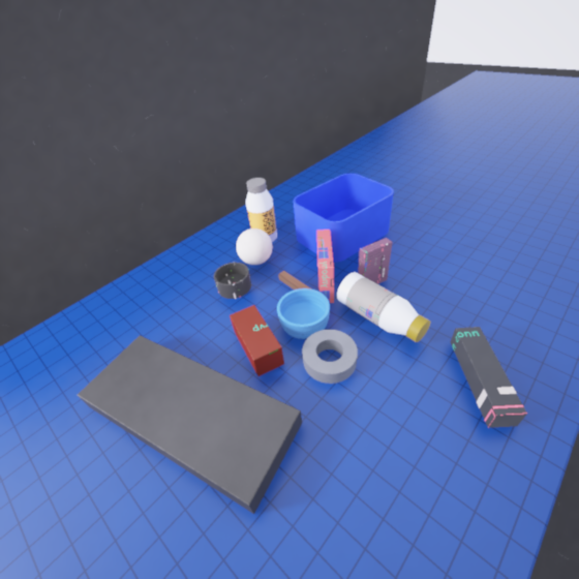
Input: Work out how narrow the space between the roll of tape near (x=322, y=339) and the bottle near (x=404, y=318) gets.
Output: approx. 4.0 cm
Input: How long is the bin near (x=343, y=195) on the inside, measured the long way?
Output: approx. 13.6 cm
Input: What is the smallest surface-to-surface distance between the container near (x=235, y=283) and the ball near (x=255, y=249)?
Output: approx. 1.4 cm
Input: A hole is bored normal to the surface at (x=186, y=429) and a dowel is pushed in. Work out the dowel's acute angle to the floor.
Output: approx. 90°
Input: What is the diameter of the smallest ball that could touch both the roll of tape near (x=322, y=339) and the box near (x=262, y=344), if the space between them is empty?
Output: approx. 2.3 cm
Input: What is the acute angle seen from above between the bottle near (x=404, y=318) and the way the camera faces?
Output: approx. 38°
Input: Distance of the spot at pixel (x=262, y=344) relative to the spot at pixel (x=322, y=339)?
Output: approx. 7.3 cm
